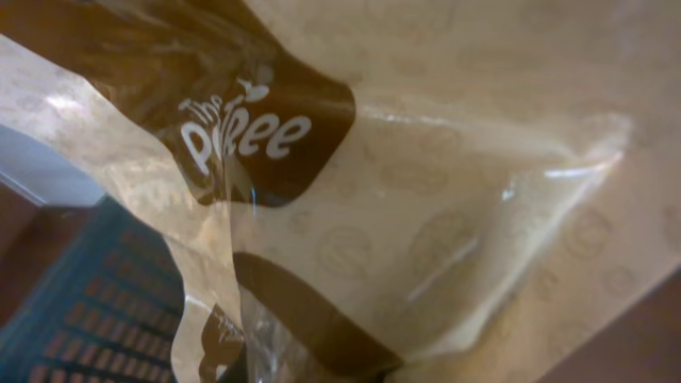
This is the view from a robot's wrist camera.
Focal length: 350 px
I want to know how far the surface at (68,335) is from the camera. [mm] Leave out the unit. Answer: 401
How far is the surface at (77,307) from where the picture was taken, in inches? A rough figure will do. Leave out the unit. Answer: 16
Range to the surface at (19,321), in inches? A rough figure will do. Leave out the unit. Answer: 14
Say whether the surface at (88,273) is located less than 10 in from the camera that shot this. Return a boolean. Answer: False
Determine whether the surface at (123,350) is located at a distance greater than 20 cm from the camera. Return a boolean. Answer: True
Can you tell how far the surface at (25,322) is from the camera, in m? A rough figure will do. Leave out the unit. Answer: 0.37
